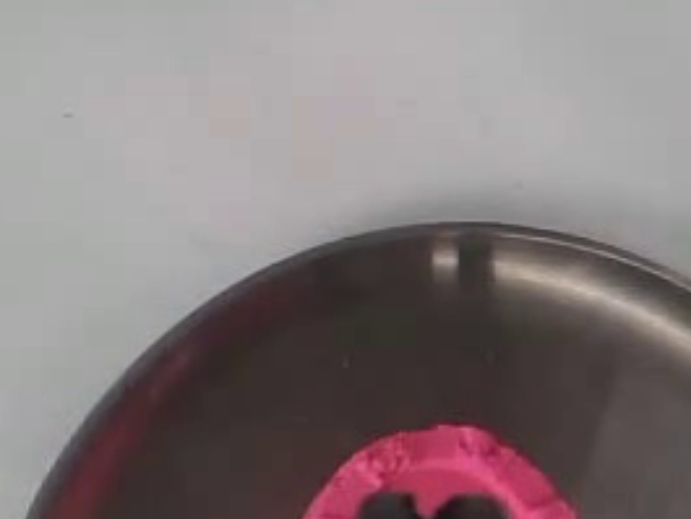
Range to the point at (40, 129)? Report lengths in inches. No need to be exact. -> Roughly 15 inches.
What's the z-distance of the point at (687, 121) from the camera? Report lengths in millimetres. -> Roughly 425 millimetres.
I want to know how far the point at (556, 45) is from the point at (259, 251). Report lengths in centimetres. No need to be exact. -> Roughly 13 centimetres.
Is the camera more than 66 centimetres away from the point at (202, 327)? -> No.
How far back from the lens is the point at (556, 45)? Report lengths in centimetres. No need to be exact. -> Roughly 43 centimetres.
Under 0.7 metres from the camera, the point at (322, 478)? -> Yes.
